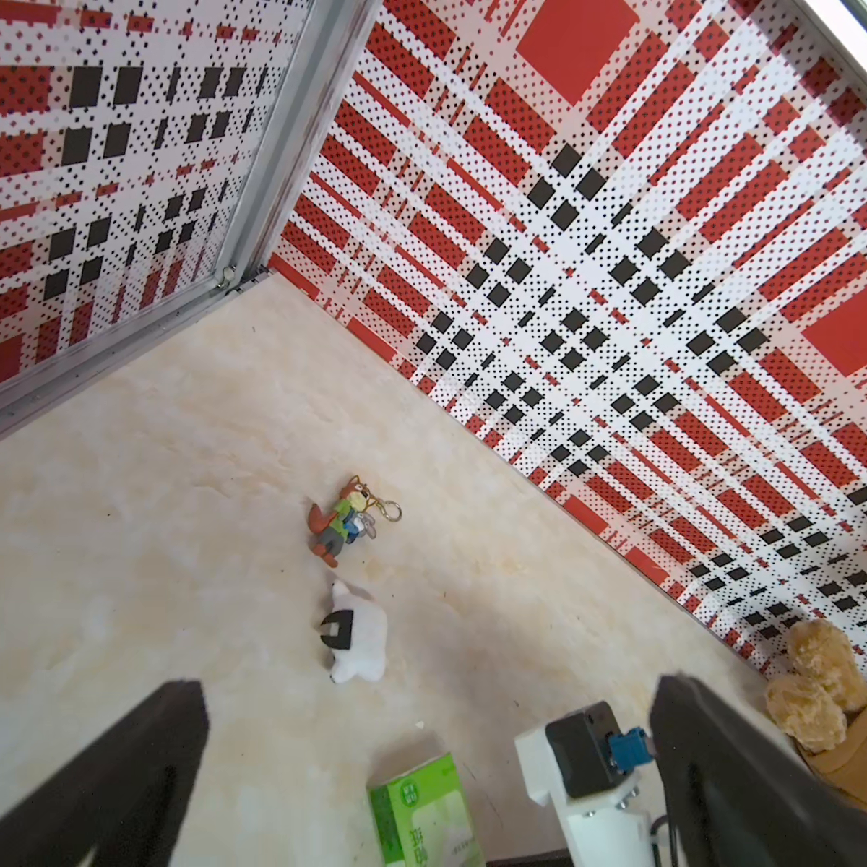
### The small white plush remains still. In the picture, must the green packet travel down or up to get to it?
up

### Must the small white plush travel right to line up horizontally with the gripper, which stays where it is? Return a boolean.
True

